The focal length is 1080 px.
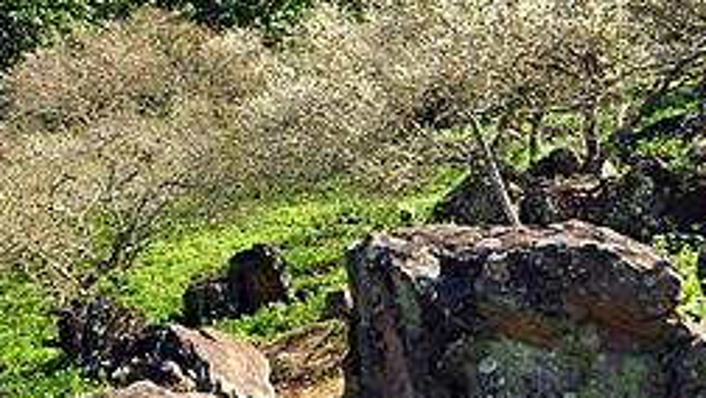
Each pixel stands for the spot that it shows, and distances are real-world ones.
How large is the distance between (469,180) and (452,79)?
11.4ft

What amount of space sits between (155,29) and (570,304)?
29.6 metres

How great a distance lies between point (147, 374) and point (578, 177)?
31.2ft

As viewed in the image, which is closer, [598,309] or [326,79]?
[598,309]

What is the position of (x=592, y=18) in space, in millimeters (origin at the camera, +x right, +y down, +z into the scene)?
(3651, -2810, 17295)

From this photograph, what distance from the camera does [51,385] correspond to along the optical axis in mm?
15557

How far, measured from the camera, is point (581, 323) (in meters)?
5.78

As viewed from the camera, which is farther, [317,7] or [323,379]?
[317,7]

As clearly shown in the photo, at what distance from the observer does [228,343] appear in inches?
477

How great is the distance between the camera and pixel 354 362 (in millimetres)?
6591

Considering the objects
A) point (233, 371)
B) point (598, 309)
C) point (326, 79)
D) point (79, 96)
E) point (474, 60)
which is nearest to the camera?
point (598, 309)

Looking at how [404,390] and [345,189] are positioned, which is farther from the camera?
[345,189]

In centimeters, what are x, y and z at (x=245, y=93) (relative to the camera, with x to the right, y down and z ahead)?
(-311, -302, 3079)

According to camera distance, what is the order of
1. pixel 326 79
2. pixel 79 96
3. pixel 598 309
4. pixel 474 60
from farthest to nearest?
pixel 79 96
pixel 326 79
pixel 474 60
pixel 598 309

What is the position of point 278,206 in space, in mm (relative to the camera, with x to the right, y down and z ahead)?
(-1909, 175, 27470)

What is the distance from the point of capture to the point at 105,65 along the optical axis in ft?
105

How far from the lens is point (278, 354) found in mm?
15235

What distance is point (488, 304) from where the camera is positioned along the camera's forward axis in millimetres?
5861

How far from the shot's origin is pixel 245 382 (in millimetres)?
11119

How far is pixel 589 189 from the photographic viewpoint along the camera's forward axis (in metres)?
16.9

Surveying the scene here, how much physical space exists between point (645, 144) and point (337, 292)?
8.54 m

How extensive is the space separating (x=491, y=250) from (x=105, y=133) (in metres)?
20.0

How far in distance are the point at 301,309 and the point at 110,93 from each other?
50.8 ft
